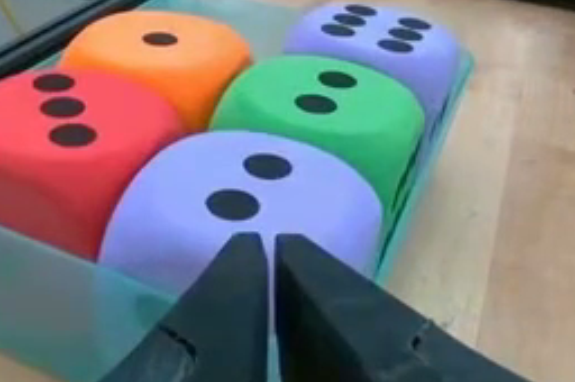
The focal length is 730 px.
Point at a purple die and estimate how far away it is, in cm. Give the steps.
Pixel: (382, 37)
Edge pixels: (309, 12), (450, 83)
Apparent size = √((450 − 309)² + (83 − 12)²) = 158 px
Real size ≈ 7.9 cm
Depth = focal length × real size / apparent size = 730 × 7.9 / 158 = 36.5 cm
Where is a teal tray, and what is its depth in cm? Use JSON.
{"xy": [7, 290], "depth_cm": 25.7}
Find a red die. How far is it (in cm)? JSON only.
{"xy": [52, 135], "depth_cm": 26.7}
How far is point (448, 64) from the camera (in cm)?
35.2
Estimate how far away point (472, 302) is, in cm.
32.0
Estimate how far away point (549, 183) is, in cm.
41.0
